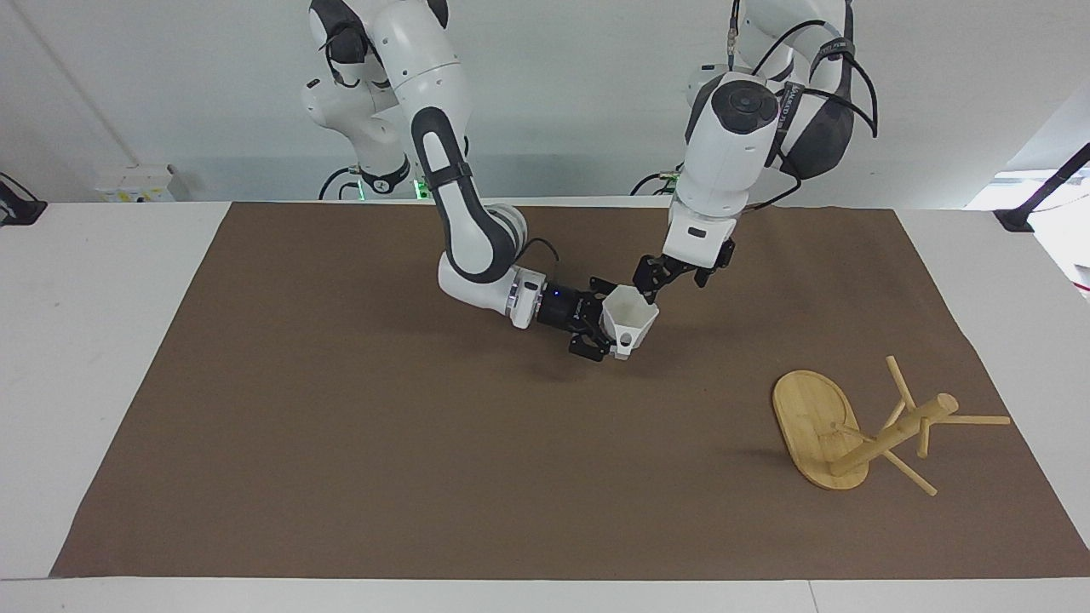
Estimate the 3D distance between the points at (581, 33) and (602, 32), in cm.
6.3
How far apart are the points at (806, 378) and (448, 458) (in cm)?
66.5
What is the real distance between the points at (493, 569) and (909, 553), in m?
0.641
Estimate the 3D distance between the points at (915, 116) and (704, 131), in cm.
174.6
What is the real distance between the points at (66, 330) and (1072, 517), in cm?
181.7
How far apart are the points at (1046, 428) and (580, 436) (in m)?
0.844
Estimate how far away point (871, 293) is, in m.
1.107
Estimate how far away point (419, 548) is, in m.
0.802
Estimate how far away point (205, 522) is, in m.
0.819
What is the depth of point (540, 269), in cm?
113.2
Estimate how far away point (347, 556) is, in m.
0.792
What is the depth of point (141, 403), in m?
0.929
